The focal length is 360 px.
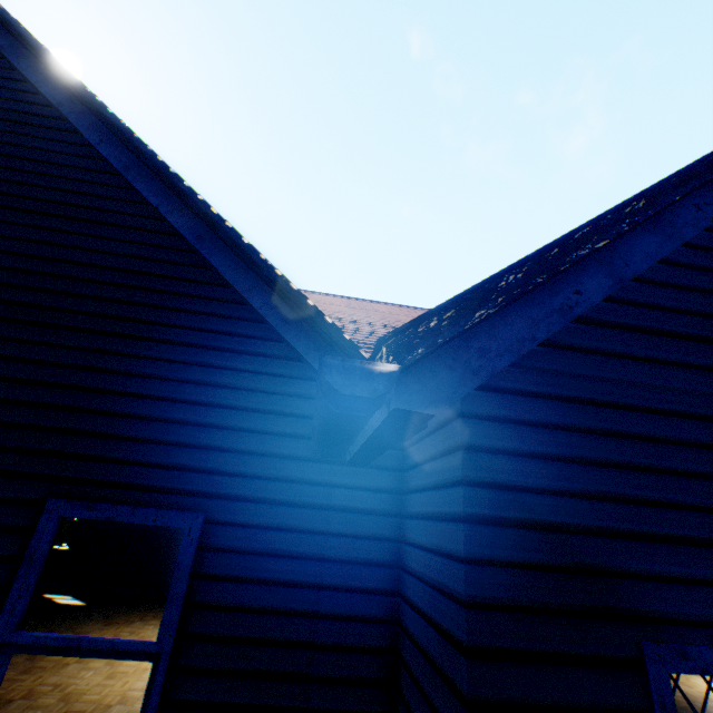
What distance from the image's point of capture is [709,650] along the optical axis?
5.17 feet

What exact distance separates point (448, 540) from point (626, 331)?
170cm

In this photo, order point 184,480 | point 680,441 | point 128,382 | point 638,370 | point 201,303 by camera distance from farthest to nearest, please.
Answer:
1. point 201,303
2. point 128,382
3. point 184,480
4. point 638,370
5. point 680,441

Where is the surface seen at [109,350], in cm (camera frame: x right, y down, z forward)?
(-202, -5, 292)

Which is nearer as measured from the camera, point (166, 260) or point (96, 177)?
point (166, 260)

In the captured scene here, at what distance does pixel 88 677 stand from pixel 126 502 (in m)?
5.51

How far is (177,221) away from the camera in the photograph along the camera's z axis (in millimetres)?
3016

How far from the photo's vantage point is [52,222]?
3.32 metres

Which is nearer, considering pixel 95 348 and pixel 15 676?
pixel 95 348

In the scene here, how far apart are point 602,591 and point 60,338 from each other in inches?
155

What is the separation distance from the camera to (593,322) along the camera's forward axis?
7.29 feet

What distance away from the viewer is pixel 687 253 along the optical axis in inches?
102

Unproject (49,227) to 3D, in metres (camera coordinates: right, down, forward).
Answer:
(-2.84, -1.19, 3.29)

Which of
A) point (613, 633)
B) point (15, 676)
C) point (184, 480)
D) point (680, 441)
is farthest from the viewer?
point (15, 676)

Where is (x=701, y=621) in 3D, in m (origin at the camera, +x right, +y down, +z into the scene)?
(1.57, 1.21, 1.63)

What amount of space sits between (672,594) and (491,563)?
0.88 m

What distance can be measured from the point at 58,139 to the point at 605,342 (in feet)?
17.5

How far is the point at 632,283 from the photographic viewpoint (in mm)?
2396

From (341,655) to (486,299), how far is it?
2.44m

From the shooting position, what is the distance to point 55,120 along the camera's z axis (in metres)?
3.81

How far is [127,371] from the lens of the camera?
2873mm

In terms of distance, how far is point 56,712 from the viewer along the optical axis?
15.0 ft

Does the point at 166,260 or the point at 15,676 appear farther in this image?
the point at 15,676
